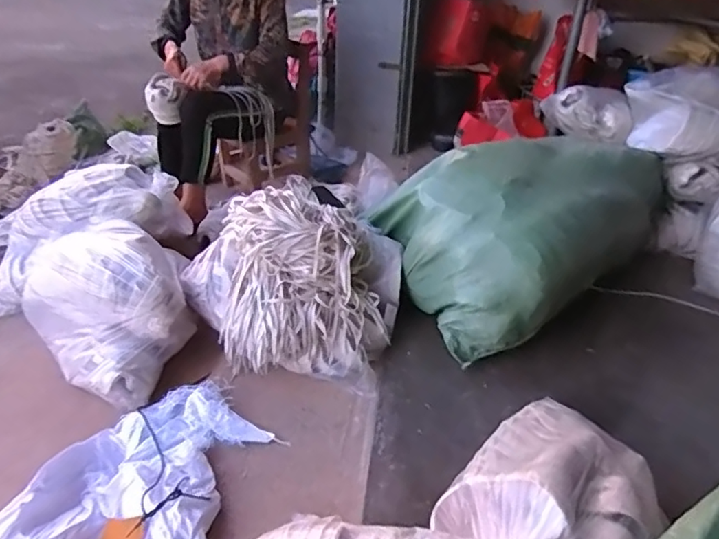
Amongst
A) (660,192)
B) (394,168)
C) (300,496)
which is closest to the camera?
(300,496)

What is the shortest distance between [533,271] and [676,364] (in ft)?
1.531

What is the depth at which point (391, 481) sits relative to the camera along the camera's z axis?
3.504ft

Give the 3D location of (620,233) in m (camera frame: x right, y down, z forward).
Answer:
(0.736, -0.102, 1.544)

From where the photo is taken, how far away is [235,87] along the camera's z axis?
76.48 inches

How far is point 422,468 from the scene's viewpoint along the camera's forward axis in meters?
1.087

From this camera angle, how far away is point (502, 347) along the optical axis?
133.9 centimetres

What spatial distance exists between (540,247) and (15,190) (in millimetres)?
2190

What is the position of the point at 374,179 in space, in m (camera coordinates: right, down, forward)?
(0.059, -0.344, 2.100)

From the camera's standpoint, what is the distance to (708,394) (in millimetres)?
1299

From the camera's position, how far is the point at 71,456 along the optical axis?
1049mm

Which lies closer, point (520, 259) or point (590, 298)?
point (520, 259)

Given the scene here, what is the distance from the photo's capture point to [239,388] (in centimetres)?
129.9

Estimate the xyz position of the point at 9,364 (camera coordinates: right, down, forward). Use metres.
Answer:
(-0.899, 0.244, 1.405)

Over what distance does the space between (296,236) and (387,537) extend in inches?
28.34

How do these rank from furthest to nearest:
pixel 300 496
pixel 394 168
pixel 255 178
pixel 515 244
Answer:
pixel 394 168 → pixel 255 178 → pixel 515 244 → pixel 300 496

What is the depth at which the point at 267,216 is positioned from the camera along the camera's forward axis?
4.462ft

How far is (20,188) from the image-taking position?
2350mm

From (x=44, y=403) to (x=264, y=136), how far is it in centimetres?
123.3

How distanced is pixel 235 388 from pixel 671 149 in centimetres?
147.4

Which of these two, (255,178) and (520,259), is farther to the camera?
(255,178)

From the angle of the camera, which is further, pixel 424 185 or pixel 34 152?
pixel 34 152

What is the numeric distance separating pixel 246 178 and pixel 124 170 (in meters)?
0.877
